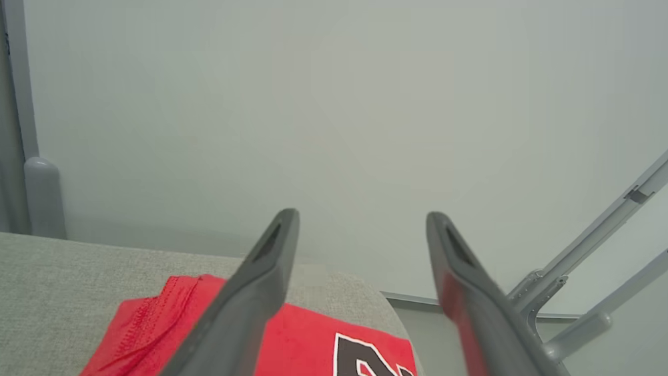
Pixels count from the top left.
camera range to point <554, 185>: 577 millimeters
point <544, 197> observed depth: 595 millimeters
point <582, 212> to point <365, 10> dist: 605 millimeters
